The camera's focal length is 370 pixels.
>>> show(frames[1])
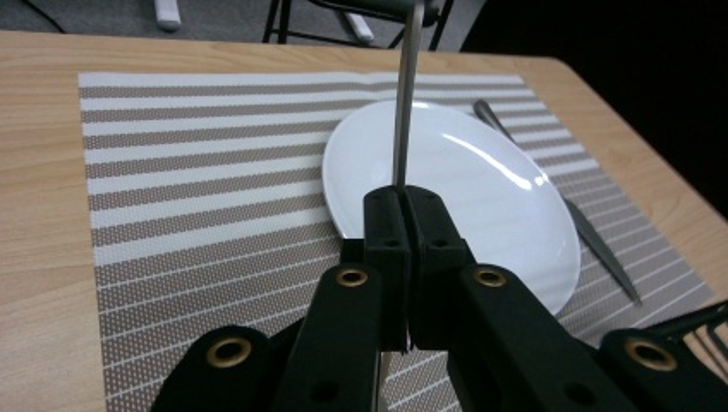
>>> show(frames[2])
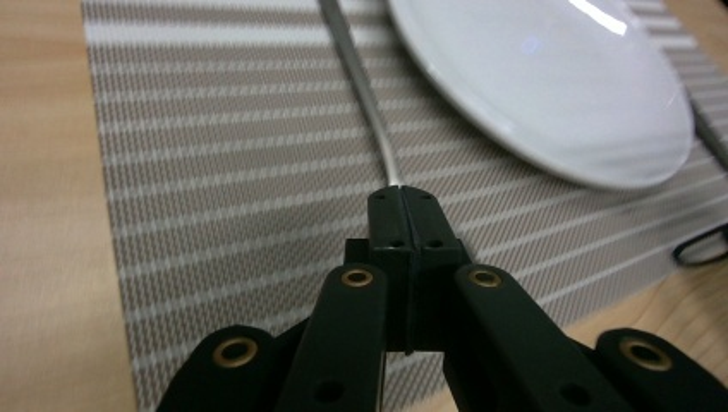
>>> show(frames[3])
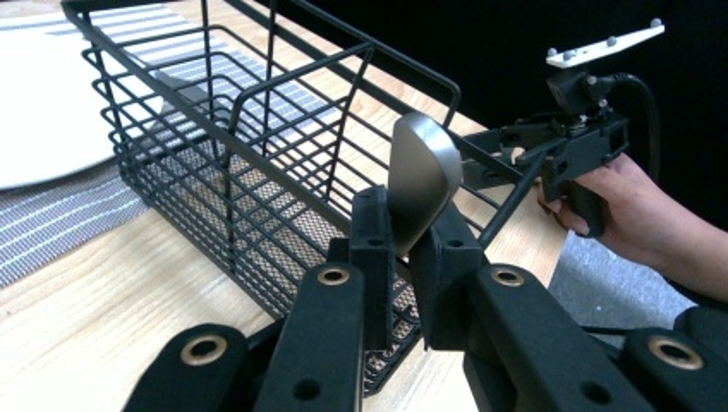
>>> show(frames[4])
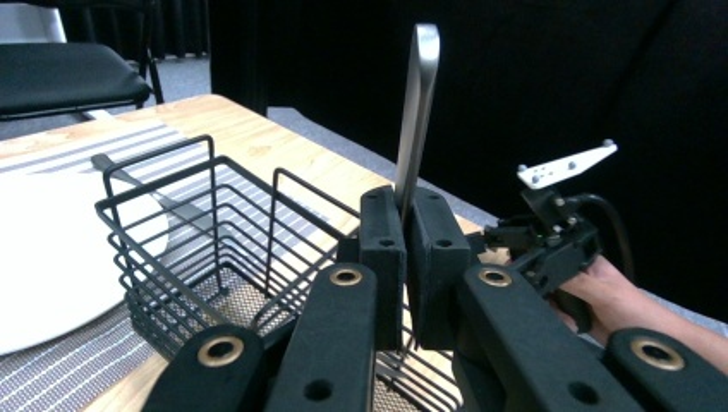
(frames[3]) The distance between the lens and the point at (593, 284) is 1227 mm.
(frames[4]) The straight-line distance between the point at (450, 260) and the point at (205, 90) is 2252 mm.
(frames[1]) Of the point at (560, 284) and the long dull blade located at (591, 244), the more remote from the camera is the long dull blade located at (591, 244).
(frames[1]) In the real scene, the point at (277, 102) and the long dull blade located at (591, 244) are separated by 283 mm, point to point.
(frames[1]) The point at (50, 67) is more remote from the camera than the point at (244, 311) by 53 mm.
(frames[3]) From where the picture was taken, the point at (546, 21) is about 1020 mm away.
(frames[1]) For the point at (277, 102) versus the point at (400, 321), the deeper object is the point at (277, 102).
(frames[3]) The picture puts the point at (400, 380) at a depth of 217 mm.
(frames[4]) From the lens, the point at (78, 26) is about 1739 mm away.
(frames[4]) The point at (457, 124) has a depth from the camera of 1253 mm.
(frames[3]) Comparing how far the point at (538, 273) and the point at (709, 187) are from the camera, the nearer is the point at (538, 273).
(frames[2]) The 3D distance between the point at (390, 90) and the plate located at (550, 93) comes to 99 mm.
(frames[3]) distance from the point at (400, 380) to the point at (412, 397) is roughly 11 mm
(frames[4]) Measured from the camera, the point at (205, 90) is 2041 mm away.
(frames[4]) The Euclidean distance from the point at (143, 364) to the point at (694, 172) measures 1239 mm.
